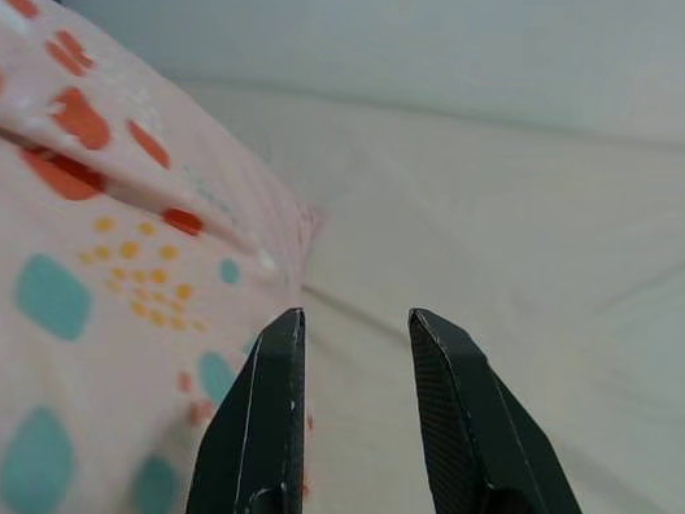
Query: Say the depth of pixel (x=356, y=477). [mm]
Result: 394
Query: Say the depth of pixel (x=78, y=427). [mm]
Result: 130
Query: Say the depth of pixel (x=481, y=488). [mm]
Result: 71
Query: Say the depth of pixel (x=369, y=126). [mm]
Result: 856
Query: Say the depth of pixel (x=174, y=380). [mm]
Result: 176
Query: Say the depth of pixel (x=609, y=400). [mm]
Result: 492
